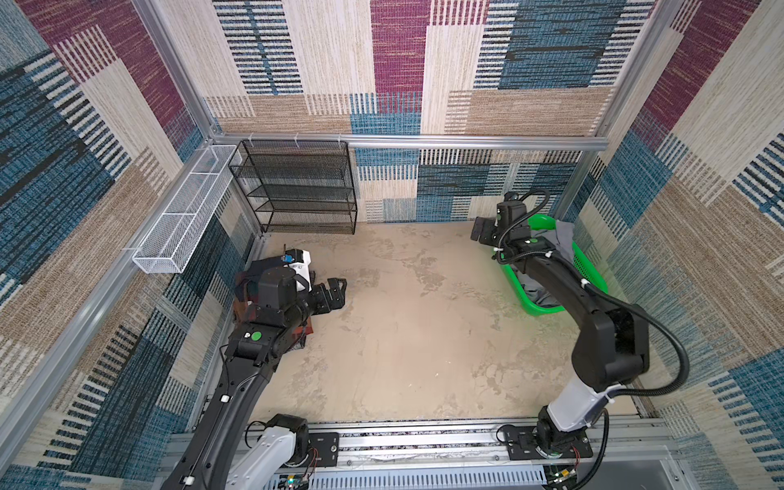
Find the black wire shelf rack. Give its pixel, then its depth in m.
(318, 196), 1.168 m
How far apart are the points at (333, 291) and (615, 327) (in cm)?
52.0
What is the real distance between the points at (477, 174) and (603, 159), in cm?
39.0
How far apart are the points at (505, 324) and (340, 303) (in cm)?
56.5
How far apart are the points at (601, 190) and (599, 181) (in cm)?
3.3
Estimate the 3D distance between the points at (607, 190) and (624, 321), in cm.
62.4
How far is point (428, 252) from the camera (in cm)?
114.8
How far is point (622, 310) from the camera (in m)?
0.491
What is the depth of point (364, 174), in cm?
110.5
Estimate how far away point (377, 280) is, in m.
1.070
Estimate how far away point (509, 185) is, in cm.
115.8
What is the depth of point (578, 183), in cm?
109.8
